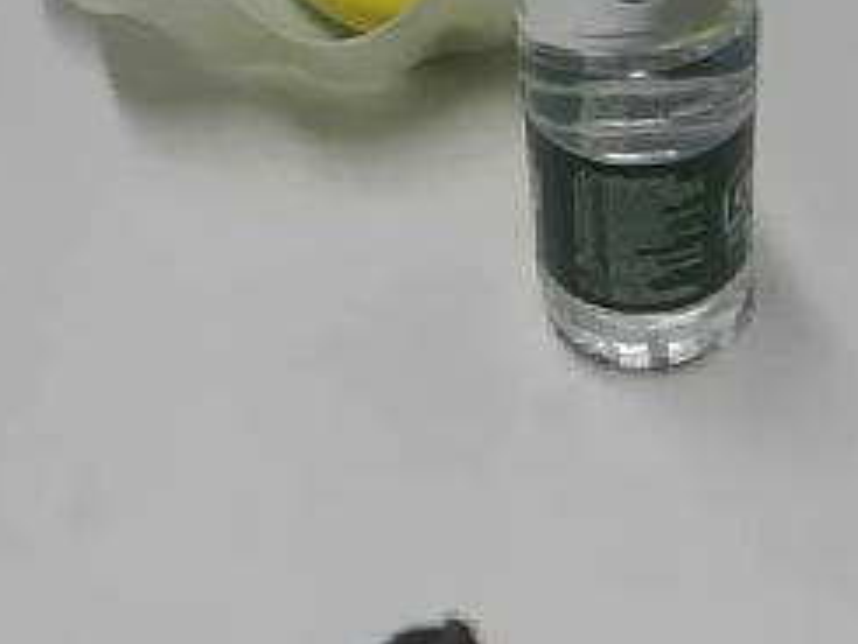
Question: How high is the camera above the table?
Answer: 34.8 centimeters

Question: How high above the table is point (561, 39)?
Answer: 11.1 centimeters

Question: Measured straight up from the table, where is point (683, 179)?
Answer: 7.1 centimeters

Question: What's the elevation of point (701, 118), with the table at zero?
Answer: 8.8 centimeters

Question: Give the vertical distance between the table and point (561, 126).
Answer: 8.5 centimeters

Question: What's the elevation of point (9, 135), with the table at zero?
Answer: 0.0 centimeters

